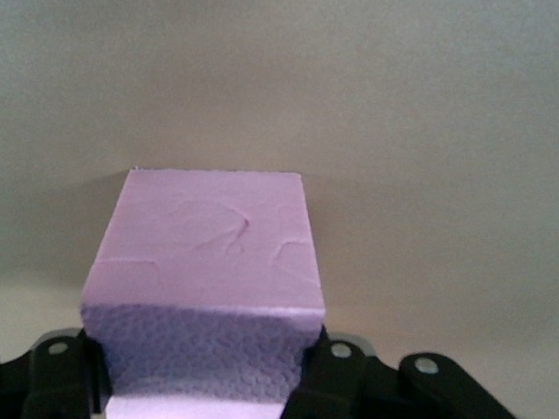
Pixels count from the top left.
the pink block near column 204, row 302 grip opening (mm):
58
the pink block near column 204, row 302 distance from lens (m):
0.109
